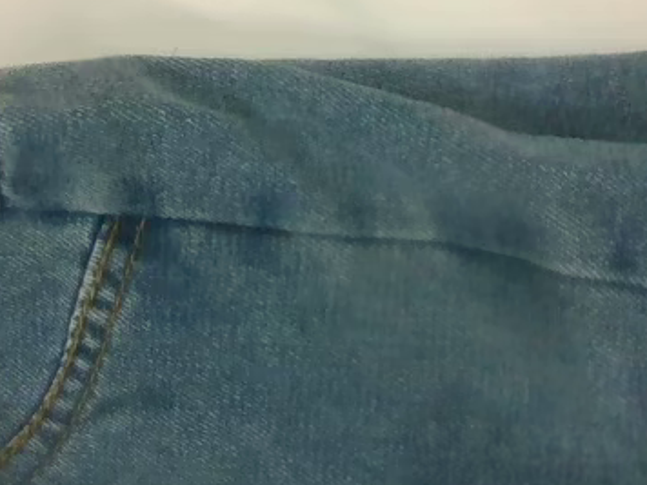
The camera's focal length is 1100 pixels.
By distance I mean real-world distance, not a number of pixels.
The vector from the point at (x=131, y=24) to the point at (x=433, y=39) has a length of 3 inches.
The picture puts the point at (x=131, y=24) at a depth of 11 inches.
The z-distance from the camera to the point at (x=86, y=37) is 11 inches.
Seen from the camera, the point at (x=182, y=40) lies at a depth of 11 inches.
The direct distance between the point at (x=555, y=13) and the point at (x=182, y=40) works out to 3 inches.
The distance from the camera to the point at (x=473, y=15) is 10 inches.
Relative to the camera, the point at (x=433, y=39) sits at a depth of 10 inches.
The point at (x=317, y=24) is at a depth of 11 inches.
